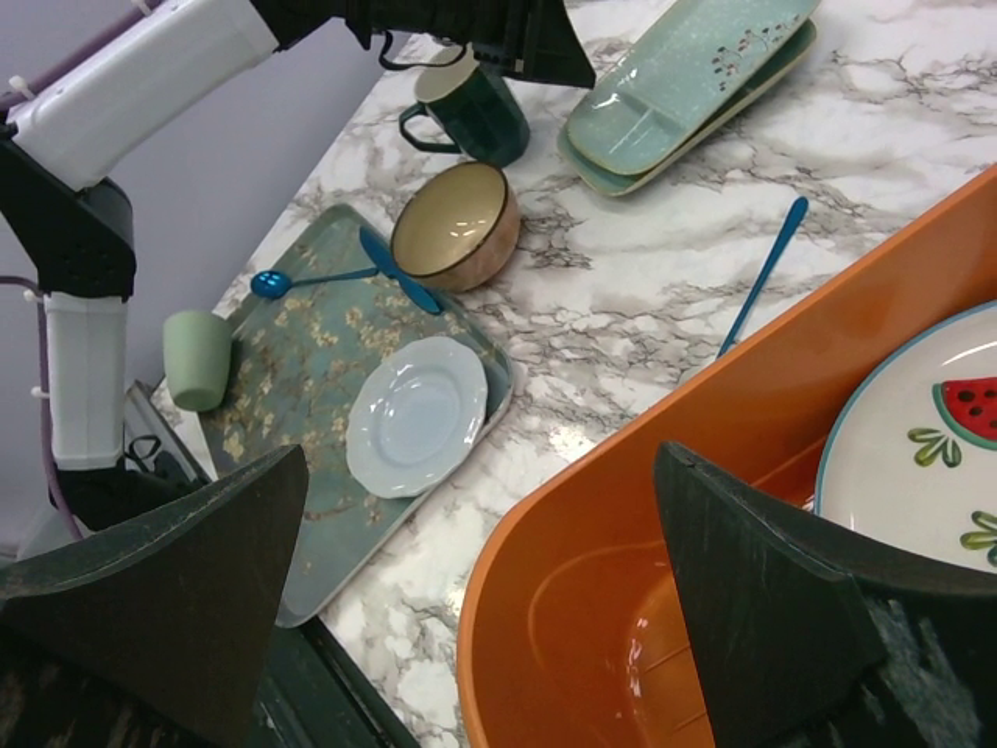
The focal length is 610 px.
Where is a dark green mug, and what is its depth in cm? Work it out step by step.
Location: (469, 100)
Endpoints: (416, 86), (529, 138)
Span in pixels = √((529 − 416)² + (138 − 86)²) = 124 px
Physical span ≈ 12.5 cm
Distance = focal length × physical span / span in pixels = 610 × 12.5 / 124 = 61.5 cm
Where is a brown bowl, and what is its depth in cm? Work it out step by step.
Location: (455, 234)
Endpoints: (413, 276), (507, 183)
Span in pixels = √((507 − 413)² + (276 − 183)²) = 132 px
Physical span ≈ 12.1 cm
Distance = focal length × physical span / span in pixels = 610 × 12.1 / 132 = 55.9 cm
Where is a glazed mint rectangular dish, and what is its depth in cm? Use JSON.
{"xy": [704, 47], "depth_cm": 53.9}
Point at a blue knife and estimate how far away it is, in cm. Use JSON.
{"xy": [376, 248], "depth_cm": 70.0}
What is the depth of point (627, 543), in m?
0.315
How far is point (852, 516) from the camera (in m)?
0.275
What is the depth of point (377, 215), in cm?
74.4
